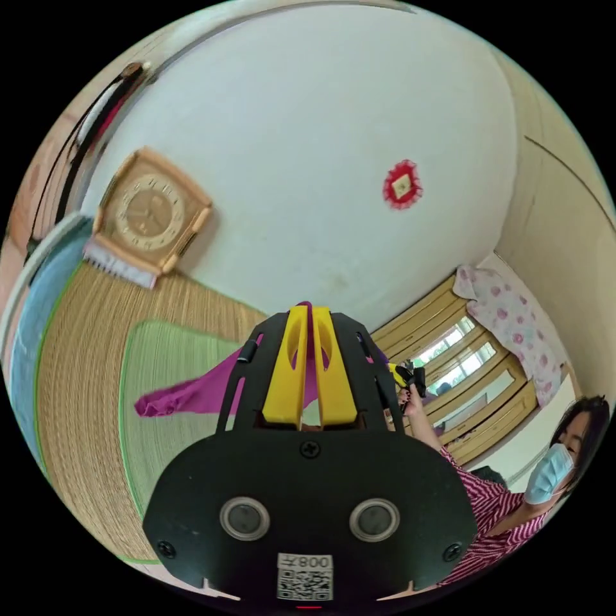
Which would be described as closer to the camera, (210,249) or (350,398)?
(350,398)

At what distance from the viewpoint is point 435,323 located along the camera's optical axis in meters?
1.73

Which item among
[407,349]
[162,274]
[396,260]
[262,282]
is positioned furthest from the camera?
[407,349]

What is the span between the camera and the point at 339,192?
76.1cm

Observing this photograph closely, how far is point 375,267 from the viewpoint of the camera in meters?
1.26

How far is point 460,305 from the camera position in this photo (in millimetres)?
1645

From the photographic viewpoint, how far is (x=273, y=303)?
46.87 inches

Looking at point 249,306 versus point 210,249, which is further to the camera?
point 249,306

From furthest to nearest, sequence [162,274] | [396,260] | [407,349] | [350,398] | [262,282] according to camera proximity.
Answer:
[407,349] > [396,260] > [262,282] > [162,274] > [350,398]

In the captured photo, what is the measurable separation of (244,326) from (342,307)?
2.798ft

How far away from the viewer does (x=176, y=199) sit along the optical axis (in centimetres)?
46.9

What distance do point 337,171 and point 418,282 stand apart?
1429 mm

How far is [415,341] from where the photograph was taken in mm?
1776

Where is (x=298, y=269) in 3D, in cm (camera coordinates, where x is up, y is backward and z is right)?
(25.9, -104.3, -7.7)

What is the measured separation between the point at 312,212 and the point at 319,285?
1.678 feet

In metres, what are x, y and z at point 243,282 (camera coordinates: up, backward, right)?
(0.176, -0.972, -0.387)

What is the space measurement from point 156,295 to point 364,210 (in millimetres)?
1077

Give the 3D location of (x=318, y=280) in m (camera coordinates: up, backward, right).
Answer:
(0.216, -1.168, 0.044)

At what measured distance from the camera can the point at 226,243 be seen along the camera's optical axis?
2.489 ft

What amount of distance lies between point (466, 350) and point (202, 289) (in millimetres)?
2341

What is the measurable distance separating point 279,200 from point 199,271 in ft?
1.73

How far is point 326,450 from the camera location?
4.7 cm
